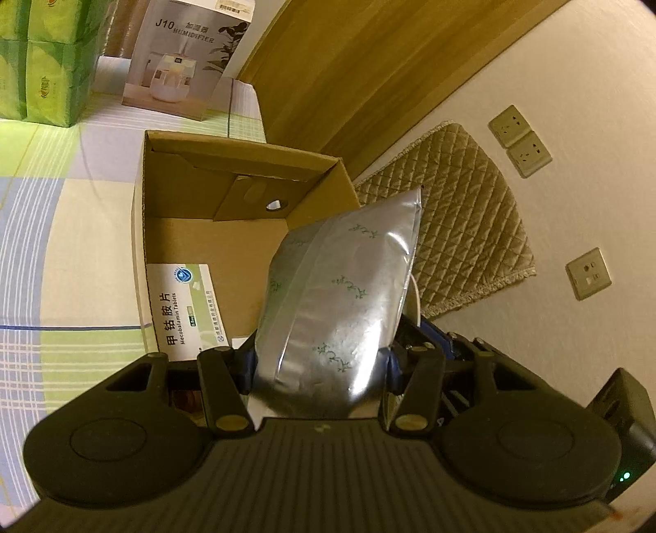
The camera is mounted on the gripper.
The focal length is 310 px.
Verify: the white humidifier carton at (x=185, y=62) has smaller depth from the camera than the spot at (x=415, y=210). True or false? false
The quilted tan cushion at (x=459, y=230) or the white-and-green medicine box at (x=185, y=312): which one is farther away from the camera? quilted tan cushion
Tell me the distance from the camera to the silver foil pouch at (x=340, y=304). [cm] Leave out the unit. 11.6
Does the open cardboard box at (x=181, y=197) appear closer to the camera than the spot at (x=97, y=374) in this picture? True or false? false
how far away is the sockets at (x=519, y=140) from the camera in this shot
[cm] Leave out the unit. 55.9
